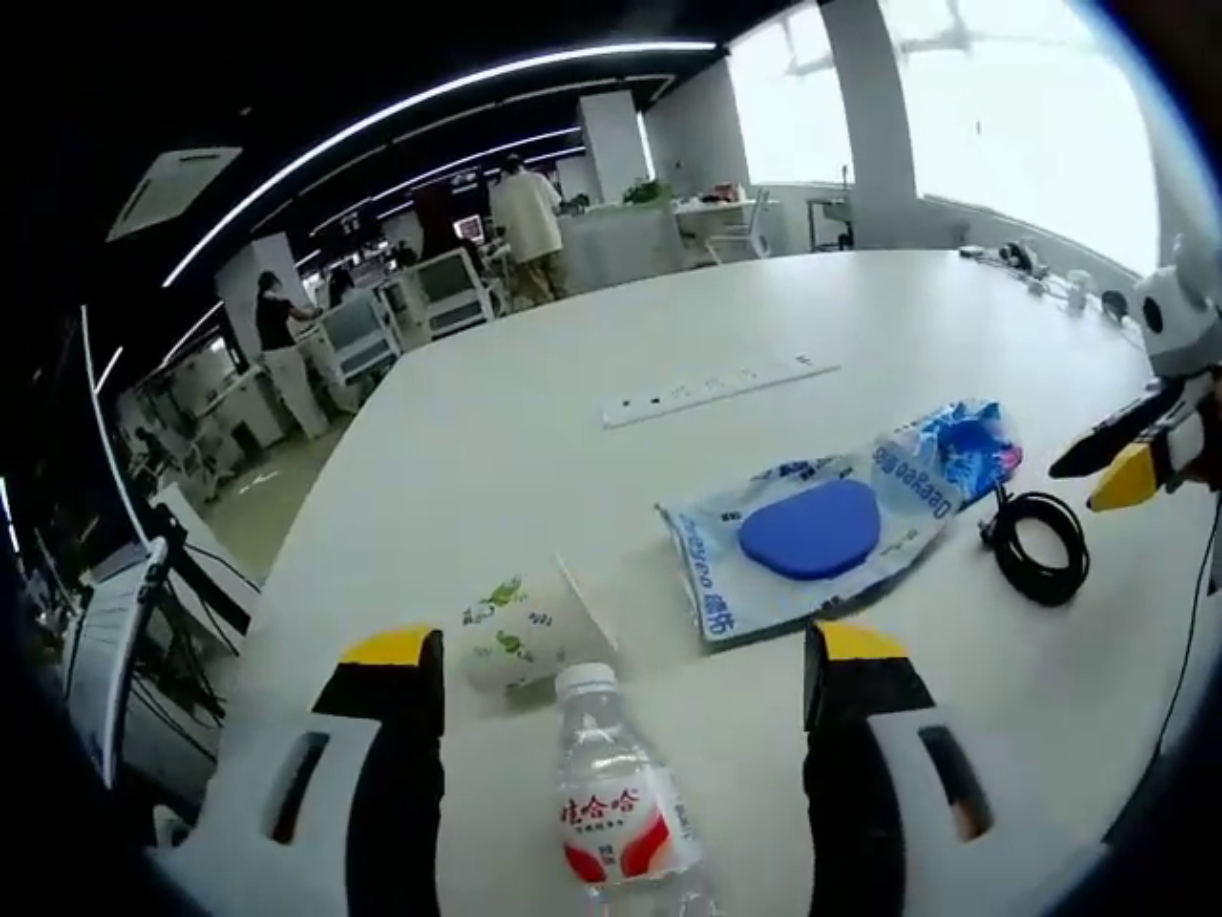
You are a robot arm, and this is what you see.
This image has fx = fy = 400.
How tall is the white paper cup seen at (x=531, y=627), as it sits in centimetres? approx. 6.3 cm
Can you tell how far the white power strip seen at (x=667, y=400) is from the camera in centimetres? approx. 44.3 cm
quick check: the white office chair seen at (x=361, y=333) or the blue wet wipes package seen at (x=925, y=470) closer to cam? the blue wet wipes package
